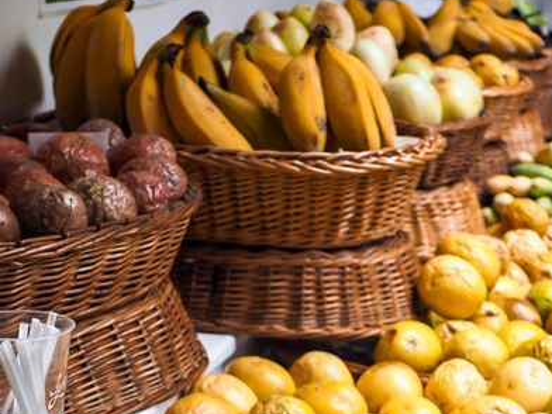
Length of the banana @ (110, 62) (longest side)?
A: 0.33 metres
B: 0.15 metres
B: 0.15 metres
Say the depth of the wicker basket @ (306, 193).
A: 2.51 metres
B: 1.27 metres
A: 2.51 metres
